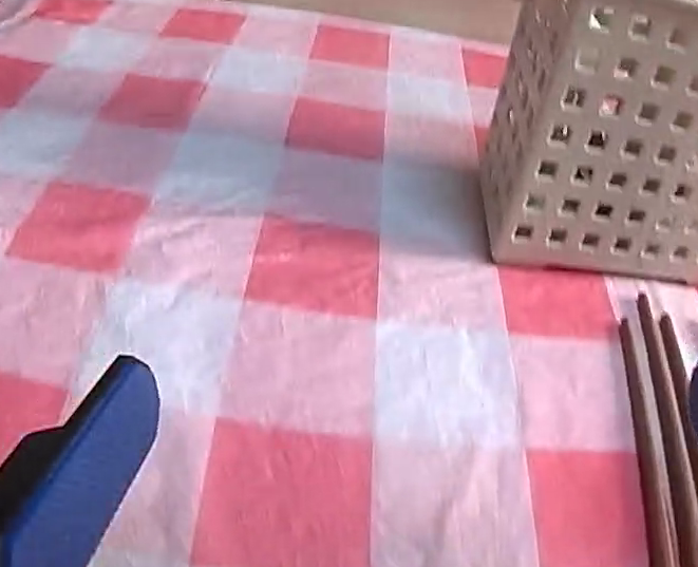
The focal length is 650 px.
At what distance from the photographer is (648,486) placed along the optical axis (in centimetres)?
22.6

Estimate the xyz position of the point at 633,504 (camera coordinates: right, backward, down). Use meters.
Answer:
(0.104, -0.221, 0.087)

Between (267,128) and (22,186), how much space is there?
0.14m

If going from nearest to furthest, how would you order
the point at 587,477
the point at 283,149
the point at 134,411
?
the point at 134,411 → the point at 587,477 → the point at 283,149

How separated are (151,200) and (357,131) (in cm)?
13.2

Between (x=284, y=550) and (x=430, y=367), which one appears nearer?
(x=284, y=550)

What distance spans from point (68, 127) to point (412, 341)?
22.7 cm

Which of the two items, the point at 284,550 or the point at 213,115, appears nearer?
the point at 284,550

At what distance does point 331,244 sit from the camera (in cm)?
30.4

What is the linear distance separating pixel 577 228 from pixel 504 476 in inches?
4.89

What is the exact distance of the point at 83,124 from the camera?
1.129 ft

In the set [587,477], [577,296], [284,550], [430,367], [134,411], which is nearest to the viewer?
[134,411]

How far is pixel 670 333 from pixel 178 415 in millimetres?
219

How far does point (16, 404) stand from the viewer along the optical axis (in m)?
0.22

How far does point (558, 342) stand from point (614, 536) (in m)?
0.09

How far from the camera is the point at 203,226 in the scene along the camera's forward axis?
300 mm

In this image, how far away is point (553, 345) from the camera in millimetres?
276

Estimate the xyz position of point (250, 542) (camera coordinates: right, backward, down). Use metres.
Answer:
(-0.033, -0.199, 0.084)

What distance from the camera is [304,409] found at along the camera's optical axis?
239mm

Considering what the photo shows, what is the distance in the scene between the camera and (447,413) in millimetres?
245

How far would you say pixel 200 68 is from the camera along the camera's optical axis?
1.331ft

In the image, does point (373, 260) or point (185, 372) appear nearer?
point (185, 372)

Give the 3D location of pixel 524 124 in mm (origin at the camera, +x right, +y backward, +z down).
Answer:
(76, -269, -68)
